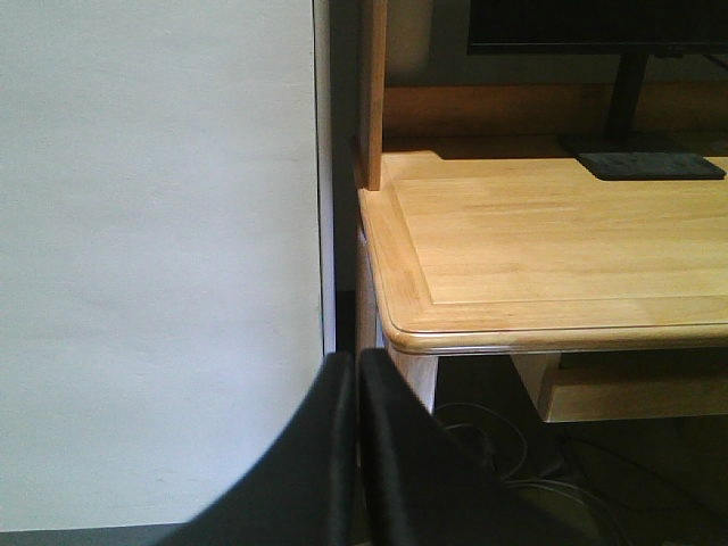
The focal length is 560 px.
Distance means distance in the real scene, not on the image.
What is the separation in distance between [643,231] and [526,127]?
34.8 centimetres

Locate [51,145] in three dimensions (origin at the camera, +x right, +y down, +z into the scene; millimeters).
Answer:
(-353, -121, 669)

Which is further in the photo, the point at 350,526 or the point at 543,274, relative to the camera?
the point at 543,274

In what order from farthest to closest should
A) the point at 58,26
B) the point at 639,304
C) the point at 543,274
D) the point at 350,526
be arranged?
the point at 58,26 → the point at 543,274 → the point at 639,304 → the point at 350,526

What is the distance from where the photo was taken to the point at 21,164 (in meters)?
0.678

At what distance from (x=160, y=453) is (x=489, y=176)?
66.9 centimetres

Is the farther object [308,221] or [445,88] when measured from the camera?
[445,88]

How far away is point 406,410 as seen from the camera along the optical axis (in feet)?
0.298

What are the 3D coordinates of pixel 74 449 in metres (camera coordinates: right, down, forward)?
(-0.438, 0.321, 0.898)

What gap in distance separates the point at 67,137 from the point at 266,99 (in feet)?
0.780

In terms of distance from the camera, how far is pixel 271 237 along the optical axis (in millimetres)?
745

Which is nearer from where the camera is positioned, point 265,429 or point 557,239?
point 557,239

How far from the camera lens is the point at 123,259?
2.458ft

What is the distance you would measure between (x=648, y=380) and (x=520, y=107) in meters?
0.521

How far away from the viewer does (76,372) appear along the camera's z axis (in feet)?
2.723

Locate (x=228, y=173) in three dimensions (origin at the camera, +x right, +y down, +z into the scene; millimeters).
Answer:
(-153, -92, 699)

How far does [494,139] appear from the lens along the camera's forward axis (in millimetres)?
904

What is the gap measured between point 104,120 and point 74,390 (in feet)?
1.398

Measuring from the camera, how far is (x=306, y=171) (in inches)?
27.65

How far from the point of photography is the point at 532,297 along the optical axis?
1.672 ft

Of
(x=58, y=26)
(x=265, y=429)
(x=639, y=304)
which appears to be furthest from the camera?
(x=265, y=429)

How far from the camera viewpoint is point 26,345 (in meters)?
0.804

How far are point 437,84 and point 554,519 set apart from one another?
88.5cm
